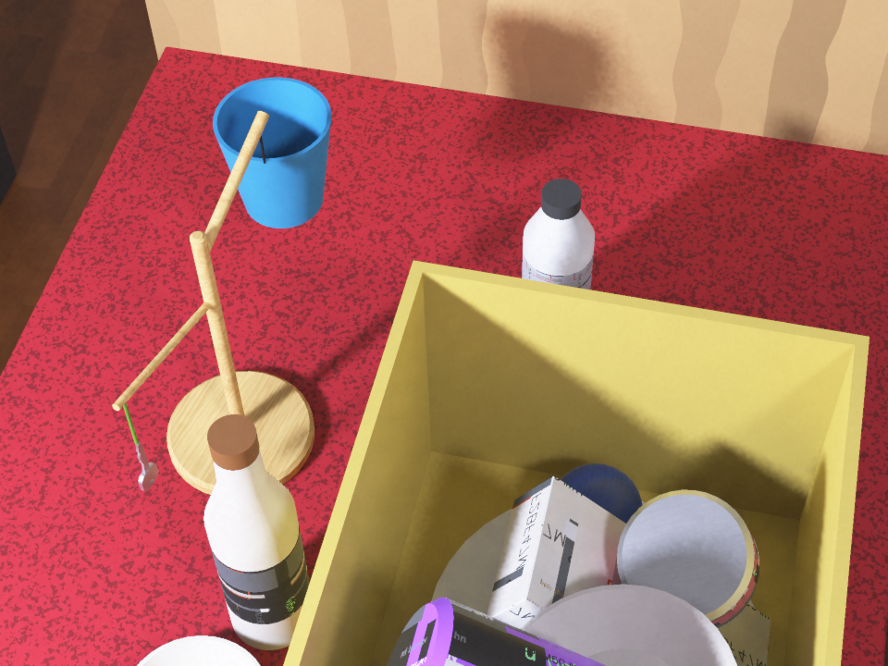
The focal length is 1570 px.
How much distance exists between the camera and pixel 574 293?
3.361ft

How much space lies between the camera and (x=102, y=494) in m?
1.20

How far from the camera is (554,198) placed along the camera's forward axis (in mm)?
1162

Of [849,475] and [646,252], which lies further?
[646,252]

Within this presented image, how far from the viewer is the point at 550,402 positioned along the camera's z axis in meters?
1.12

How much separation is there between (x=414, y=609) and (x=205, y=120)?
54.0 cm

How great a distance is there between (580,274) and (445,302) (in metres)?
0.18

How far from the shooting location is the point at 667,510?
3.196 ft

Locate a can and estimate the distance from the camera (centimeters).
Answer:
[691,552], 96.1 centimeters

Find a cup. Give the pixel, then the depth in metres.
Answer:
(284, 134), 1.177 metres

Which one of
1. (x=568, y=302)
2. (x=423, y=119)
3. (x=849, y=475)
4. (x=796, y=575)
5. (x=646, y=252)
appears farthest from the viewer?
(x=423, y=119)

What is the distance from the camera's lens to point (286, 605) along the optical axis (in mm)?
1072

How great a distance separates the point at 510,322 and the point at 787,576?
0.942 feet

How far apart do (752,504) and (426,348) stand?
275 mm

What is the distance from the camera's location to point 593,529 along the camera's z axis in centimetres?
100.2

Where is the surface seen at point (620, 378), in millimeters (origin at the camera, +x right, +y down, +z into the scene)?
(122, 32, 1081)

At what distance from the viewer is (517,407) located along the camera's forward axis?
1.14 metres

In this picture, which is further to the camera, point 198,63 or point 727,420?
point 198,63

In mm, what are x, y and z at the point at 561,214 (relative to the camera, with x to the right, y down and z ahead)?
(87, -88, 1161)
